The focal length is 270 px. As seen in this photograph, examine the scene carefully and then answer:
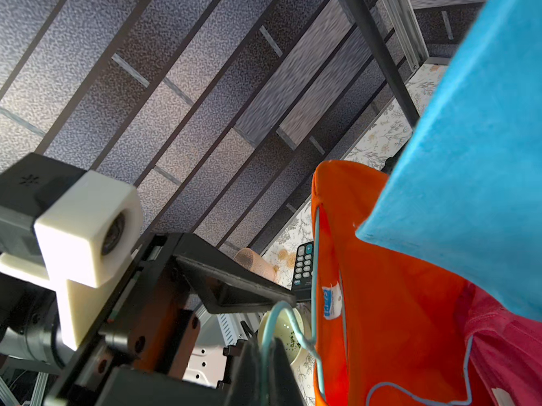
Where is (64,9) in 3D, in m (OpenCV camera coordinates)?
(-0.331, -0.290, 0.421)

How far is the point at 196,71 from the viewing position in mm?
544

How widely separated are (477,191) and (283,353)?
0.07m

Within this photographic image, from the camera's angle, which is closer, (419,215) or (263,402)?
(263,402)

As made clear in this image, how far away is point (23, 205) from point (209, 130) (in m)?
0.54

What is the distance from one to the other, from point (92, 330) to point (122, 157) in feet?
1.60

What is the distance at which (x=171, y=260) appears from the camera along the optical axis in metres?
0.17

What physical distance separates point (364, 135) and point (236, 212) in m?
0.39

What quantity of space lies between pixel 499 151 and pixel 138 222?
129 mm

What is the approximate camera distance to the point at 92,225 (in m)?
0.09

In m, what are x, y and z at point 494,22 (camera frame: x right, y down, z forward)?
(0.038, -0.029, 0.048)

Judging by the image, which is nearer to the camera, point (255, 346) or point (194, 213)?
point (255, 346)

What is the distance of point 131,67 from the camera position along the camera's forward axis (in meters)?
0.49

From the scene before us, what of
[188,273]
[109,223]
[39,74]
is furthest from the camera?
[39,74]

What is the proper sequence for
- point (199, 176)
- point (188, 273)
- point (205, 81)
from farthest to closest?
point (199, 176) > point (205, 81) > point (188, 273)

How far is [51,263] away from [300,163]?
68.3 centimetres

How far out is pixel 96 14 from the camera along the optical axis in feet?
1.45

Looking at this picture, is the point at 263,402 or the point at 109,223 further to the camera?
the point at 109,223

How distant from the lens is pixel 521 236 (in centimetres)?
9.2

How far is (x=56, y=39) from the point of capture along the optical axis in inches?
16.99

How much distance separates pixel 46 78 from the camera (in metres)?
0.45

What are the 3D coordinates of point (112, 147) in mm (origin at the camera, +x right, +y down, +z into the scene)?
(-319, -104, 536)

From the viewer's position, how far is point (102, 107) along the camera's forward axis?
50.0 cm
